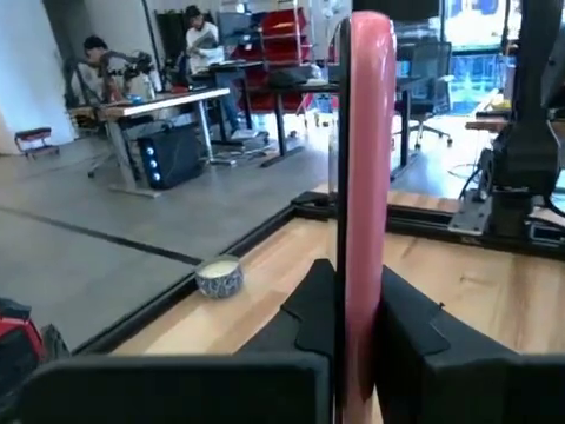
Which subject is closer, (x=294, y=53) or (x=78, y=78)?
(x=78, y=78)

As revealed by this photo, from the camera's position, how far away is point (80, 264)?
2623mm

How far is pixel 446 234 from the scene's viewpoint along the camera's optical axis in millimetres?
579

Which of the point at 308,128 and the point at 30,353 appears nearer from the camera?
the point at 30,353

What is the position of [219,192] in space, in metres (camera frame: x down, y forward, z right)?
(-0.179, 3.591, -0.570)

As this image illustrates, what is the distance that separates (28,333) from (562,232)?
5.482 feet

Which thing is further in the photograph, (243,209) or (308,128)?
(308,128)

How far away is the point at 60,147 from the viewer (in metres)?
5.817

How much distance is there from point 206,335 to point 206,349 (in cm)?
2.4

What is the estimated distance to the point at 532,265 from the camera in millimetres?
492

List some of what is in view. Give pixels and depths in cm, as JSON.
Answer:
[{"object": "pink-backed phone", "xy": [364, 177], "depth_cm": 7.1}]

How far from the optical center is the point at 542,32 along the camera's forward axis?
1.303 ft

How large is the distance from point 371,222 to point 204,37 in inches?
193.77

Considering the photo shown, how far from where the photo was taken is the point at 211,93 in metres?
4.145

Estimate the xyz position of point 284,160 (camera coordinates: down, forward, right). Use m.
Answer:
(-0.566, 4.256, 0.029)

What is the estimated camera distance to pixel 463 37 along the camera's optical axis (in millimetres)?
4177

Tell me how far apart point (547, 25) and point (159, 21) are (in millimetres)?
5002

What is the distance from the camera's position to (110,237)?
2985 millimetres
